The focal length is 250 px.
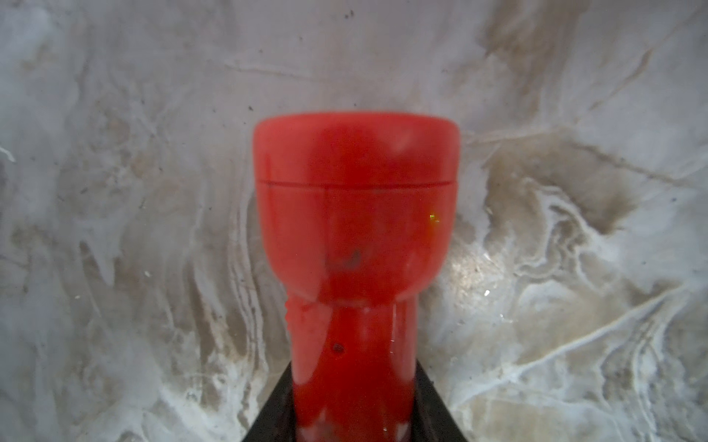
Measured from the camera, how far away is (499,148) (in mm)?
77

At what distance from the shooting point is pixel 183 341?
0.108 m

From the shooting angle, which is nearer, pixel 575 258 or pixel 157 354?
pixel 575 258

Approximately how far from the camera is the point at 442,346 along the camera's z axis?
0.306ft

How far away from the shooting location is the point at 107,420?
0.409 ft

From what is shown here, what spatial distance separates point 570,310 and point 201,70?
0.147m

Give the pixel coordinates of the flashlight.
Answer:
(356, 214)

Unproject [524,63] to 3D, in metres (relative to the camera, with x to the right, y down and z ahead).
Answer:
(0.050, -0.045, 0.071)

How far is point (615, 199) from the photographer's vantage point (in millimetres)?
76

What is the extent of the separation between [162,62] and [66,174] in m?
0.060

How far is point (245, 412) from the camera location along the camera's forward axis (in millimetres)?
112

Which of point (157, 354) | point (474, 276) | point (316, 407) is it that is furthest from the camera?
point (157, 354)

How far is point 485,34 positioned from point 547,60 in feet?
0.062

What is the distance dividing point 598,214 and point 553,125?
30 mm

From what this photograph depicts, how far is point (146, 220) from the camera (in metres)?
0.098

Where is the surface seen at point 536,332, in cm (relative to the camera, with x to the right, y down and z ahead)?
(6.6, 3.4, 8.8)

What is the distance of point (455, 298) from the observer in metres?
0.089

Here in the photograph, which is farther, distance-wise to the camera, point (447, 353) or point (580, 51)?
point (447, 353)
